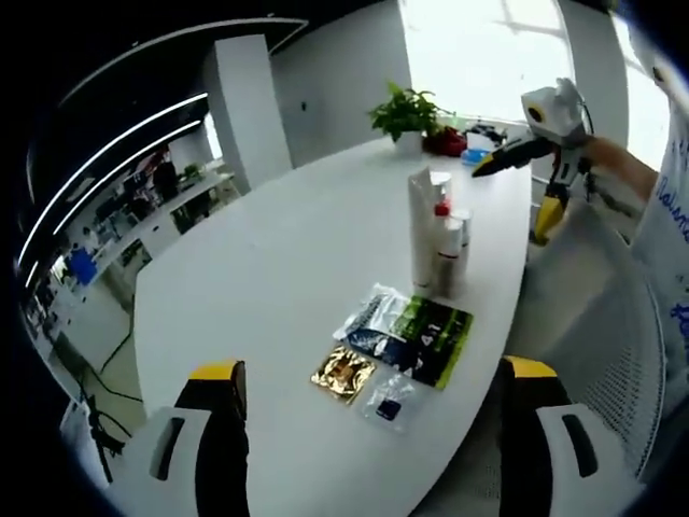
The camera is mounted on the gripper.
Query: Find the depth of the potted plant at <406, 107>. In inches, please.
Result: In camera coordinates, the potted plant at <406, 107> has a depth of 34.2 in.
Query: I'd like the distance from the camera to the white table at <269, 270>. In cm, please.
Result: The white table at <269, 270> appears at a camera distance of 45.2 cm.
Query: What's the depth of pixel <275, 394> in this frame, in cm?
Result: The camera is separated from pixel <275, 394> by 24.2 cm.
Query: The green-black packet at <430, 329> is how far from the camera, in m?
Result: The green-black packet at <430, 329> lies at roughly 0.285 m from the camera.
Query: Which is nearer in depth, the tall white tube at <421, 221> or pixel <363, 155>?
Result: The nearer to the camera, of the tall white tube at <421, 221> and pixel <363, 155>, is the tall white tube at <421, 221>.
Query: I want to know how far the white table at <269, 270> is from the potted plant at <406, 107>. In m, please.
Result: The actual distance between the white table at <269, 270> and the potted plant at <406, 107> is close to 0.942 m.
